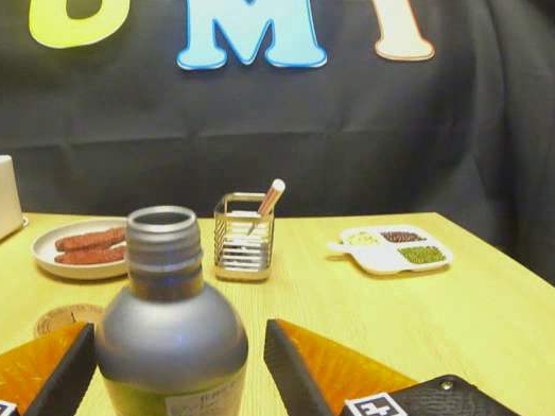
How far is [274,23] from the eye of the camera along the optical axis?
634mm

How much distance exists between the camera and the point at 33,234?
0.505 m

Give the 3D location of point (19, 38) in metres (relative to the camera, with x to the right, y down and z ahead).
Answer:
(-0.613, -0.498, 0.592)

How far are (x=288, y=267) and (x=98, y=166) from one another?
52.2 cm

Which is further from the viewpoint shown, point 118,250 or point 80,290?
point 118,250

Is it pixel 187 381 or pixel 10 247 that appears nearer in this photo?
pixel 187 381

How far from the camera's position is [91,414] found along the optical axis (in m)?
0.177

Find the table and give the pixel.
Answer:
(481, 315)

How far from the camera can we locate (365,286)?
379 millimetres

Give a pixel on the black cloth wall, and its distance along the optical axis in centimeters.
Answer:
(237, 123), 68.1 centimeters

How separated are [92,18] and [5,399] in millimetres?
849

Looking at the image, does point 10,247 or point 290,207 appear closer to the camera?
point 10,247

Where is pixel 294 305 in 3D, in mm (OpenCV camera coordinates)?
(21, 112, 344)

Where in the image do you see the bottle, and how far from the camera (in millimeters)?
[173,347], 101 millimeters

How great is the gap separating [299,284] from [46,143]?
2.249ft

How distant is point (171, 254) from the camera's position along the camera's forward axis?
0.104 m

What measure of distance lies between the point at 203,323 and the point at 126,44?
2.447 ft

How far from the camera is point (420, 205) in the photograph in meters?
0.743

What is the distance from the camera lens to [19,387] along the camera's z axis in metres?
0.070

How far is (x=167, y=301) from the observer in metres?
0.109
